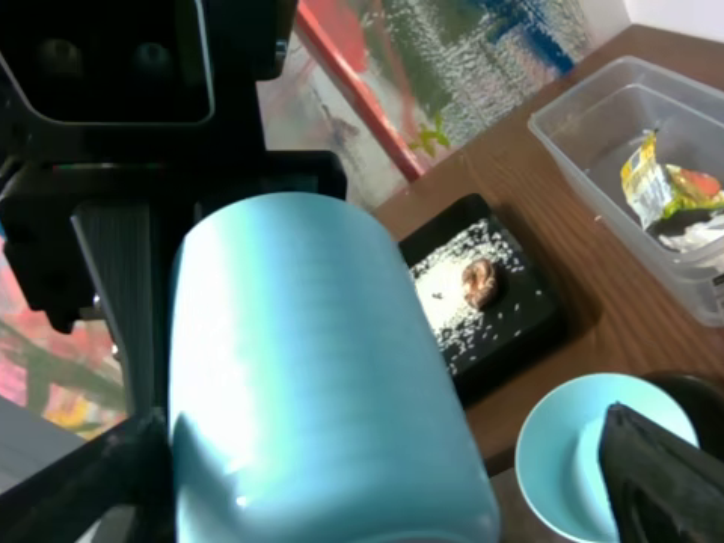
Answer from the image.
1. Camera-to-point [536, 217] range?
The camera is 23.5 in from point [536, 217].
2. Camera-to-point [481, 335] range?
The camera is 20.4 in from point [481, 335].
3. Camera-to-point [118, 490] range?
The camera is 2.8 in from point [118, 490].
4. Camera-to-point [175, 435] range?
The camera is 3.5 in from point [175, 435].
5. Camera-to-point [534, 367] range?
The camera is 17.9 in from point [534, 367].
6. Camera-to-point [358, 82] range?
The camera is 31.2 in from point [358, 82].
7. What is the distance between the camera and point [139, 199]?
Point [139, 199] sits about 5.4 in away.
